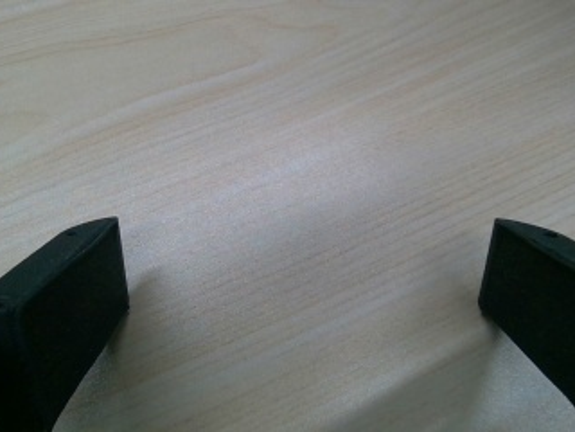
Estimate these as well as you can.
In the depth comparison of the spot at pixel (563, 112) and the spot at pixel (218, 294), the closer one is the spot at pixel (218, 294).
Measured from the camera, the closer of the spot at pixel (114, 92) and the spot at pixel (94, 341) is the spot at pixel (94, 341).
A straight line from the spot at pixel (563, 112) to the spot at pixel (218, 294) would be 0.14 m long.
Looking through the camera, the spot at pixel (297, 197) is about 0.12 m away.
The z-distance from the camera to the spot at pixel (318, 398) is 0.09 m.
